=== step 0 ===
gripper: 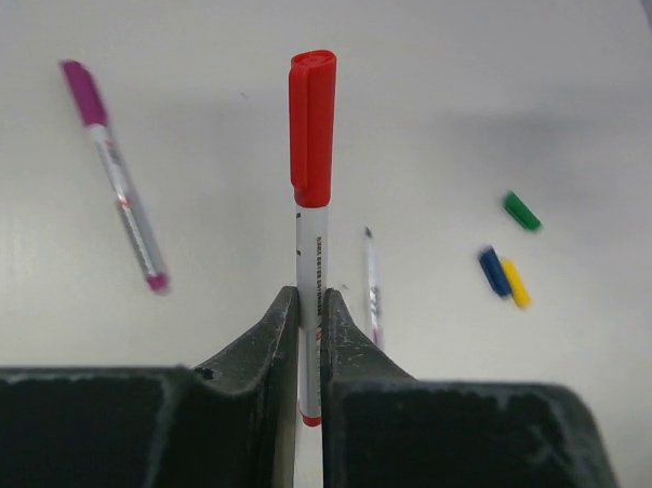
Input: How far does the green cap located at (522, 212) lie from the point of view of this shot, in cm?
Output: 36.7
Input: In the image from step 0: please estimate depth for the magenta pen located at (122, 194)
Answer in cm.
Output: 23.7
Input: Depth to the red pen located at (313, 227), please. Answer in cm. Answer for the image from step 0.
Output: 12.9
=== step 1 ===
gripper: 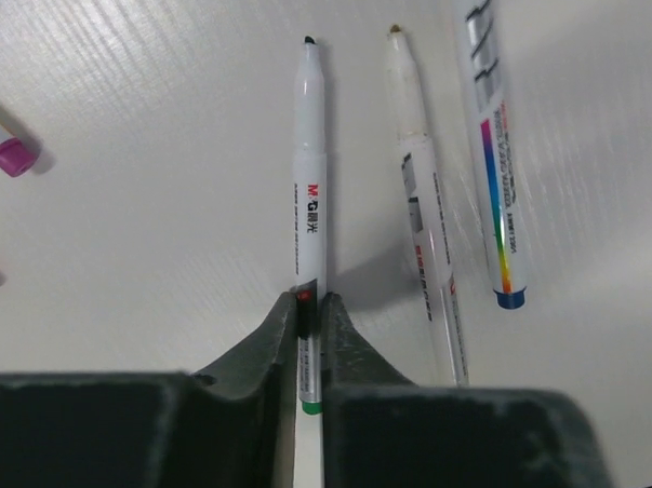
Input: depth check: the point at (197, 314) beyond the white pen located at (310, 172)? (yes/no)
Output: yes
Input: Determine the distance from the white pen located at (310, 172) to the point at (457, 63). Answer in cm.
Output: 5.1
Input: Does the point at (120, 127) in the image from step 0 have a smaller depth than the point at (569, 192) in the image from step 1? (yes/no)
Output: no
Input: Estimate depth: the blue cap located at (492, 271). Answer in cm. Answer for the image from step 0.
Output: 33.7
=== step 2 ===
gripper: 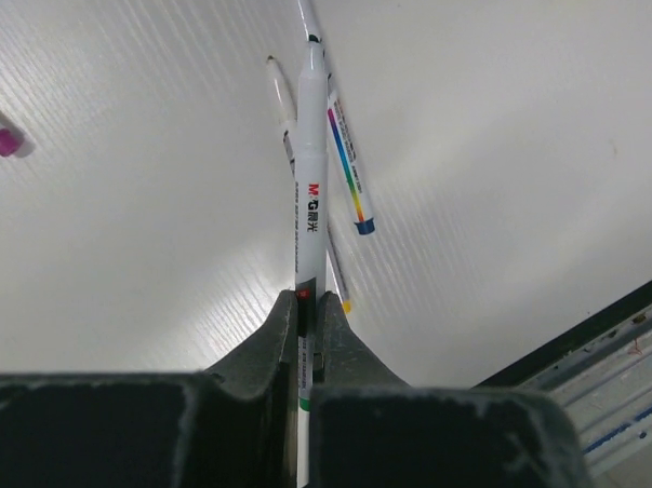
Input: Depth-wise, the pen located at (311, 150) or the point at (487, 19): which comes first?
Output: pen located at (311, 150)
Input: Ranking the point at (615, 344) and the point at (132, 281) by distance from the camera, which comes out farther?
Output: point at (615, 344)
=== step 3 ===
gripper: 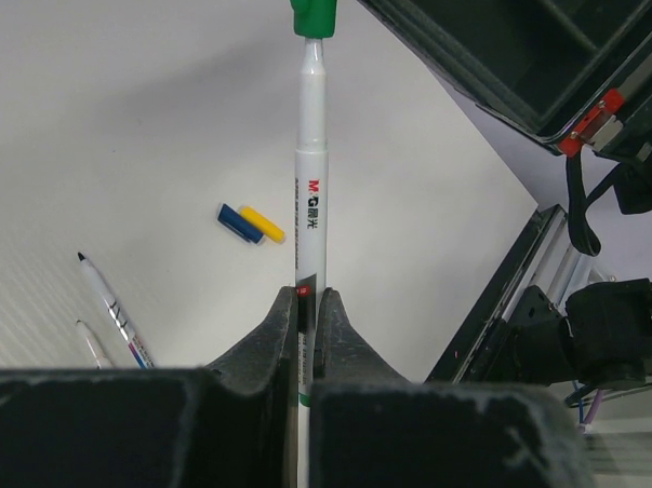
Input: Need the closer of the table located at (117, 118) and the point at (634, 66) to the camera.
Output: point at (634, 66)
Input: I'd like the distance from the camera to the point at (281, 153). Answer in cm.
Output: 41.3
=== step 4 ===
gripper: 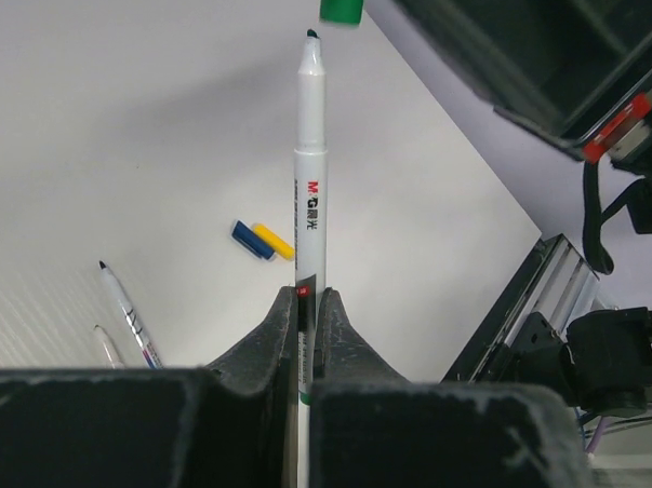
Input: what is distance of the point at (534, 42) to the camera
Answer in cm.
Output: 11.2
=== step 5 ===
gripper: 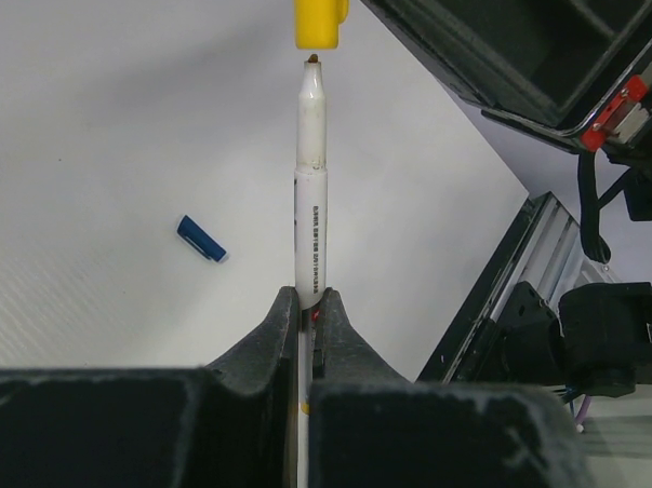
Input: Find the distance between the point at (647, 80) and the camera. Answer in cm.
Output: 10.7
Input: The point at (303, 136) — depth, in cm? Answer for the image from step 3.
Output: 12.0
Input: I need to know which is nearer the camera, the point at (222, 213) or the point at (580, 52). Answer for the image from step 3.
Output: point at (580, 52)
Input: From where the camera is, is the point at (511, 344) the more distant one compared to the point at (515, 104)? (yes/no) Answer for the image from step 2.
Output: yes
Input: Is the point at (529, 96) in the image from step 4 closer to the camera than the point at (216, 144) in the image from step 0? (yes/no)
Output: yes
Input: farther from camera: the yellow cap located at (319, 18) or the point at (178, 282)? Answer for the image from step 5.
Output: point at (178, 282)
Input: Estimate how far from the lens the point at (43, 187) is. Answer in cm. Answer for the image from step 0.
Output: 22.9
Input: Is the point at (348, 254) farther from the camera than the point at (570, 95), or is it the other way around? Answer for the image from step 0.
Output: point at (570, 95)
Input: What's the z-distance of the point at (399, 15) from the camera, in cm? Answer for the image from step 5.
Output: 10.6
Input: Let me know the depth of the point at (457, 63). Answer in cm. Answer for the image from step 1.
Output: 11.6
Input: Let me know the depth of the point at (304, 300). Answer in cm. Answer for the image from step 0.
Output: 14.1
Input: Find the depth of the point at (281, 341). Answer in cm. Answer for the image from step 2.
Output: 9.8
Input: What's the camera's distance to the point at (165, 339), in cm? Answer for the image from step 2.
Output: 21.3
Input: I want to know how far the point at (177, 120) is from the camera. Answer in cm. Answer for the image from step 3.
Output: 37.1
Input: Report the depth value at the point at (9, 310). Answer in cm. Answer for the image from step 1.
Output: 15.5
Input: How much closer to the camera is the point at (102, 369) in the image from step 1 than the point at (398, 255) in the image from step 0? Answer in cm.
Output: 14.6
